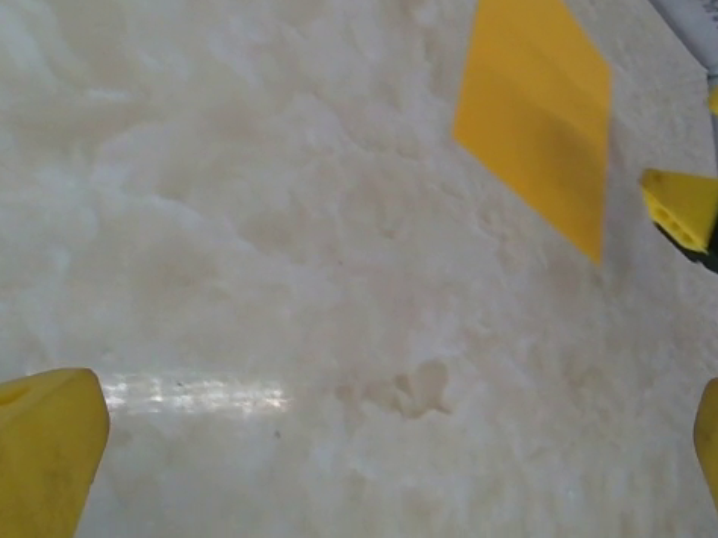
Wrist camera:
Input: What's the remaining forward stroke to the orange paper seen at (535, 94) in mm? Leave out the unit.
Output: 344
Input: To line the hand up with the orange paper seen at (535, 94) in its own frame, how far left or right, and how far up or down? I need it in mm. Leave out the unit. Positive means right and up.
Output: (96, -56)
